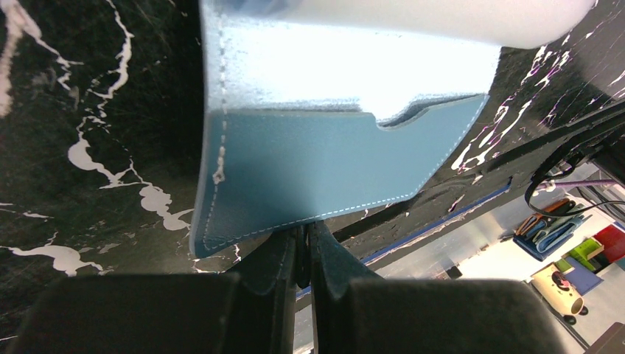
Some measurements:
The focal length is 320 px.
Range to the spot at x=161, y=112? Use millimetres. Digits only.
74
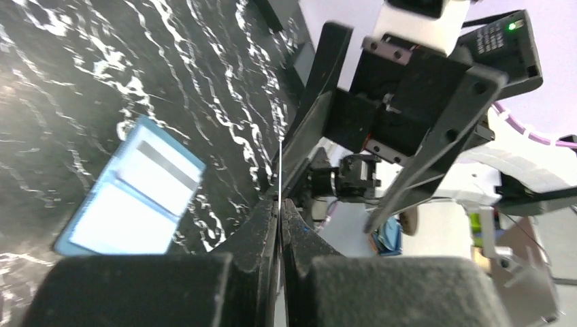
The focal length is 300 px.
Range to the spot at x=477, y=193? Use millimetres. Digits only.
467
